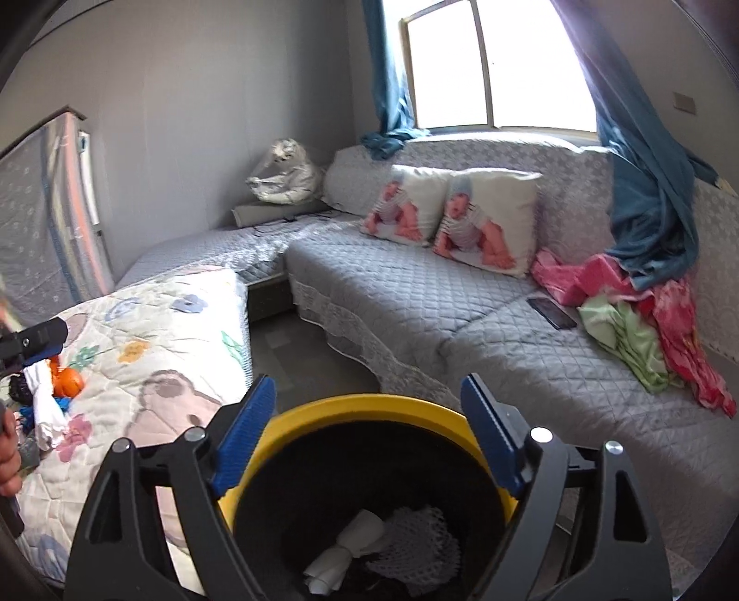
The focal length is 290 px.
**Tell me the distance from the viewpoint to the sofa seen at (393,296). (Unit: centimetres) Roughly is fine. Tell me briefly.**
Maybe 71 centimeters.

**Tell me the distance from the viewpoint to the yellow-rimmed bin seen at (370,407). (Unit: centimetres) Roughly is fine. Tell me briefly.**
Maybe 27 centimeters.

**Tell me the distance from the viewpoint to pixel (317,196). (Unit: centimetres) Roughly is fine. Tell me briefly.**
Maybe 206 centimeters.

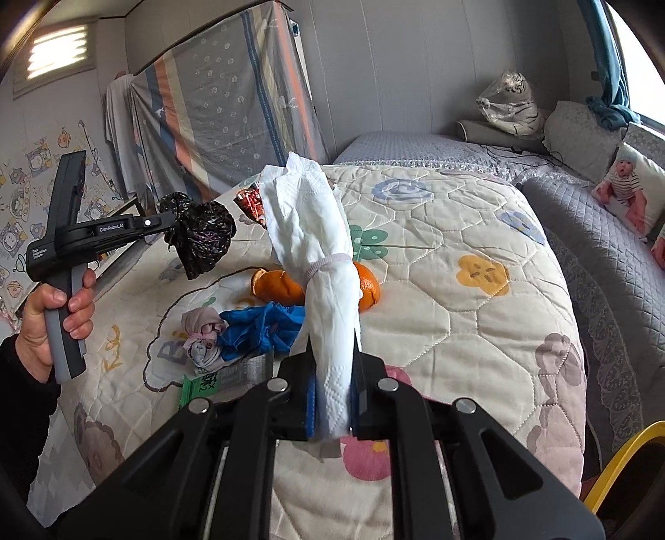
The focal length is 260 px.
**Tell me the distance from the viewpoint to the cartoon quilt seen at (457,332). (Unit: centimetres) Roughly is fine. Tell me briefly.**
Maybe 19 centimeters.

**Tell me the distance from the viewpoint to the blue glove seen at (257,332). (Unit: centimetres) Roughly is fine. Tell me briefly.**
Maybe 20 centimeters.

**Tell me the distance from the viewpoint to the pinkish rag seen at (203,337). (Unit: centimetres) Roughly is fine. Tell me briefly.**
Maybe 20 centimeters.

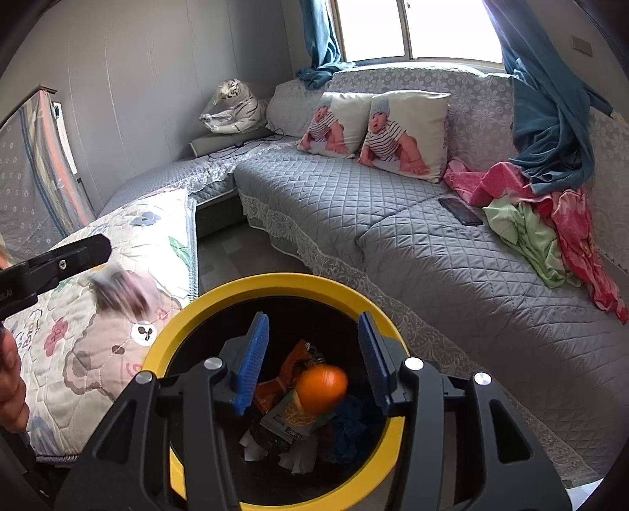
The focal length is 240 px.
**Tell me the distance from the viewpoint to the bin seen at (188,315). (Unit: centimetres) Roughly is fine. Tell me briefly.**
Maybe 25 centimeters.

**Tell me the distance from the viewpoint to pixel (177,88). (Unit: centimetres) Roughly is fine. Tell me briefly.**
Maybe 149 centimeters.

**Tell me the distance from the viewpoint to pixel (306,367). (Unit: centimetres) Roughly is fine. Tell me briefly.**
Maybe 32 centimeters.

